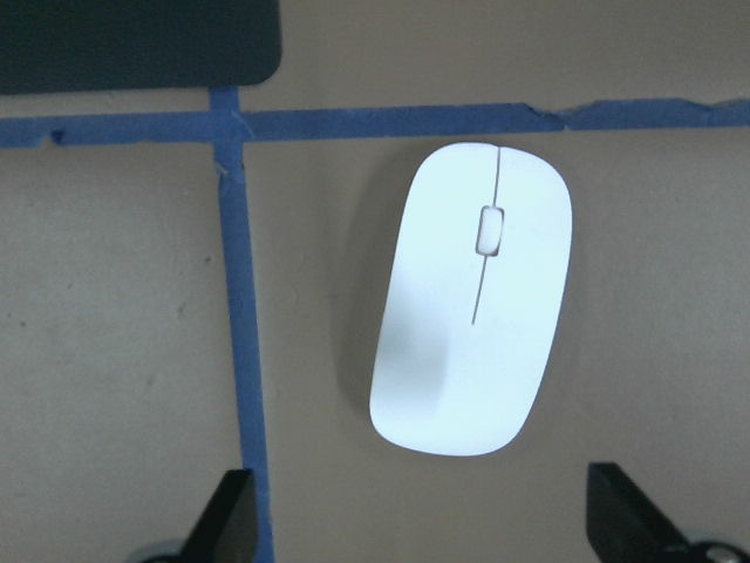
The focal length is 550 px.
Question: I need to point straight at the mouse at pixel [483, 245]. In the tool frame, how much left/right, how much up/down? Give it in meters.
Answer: 0.022 to the right; 0.067 up

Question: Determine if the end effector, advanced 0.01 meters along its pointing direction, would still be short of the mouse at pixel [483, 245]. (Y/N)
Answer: Y

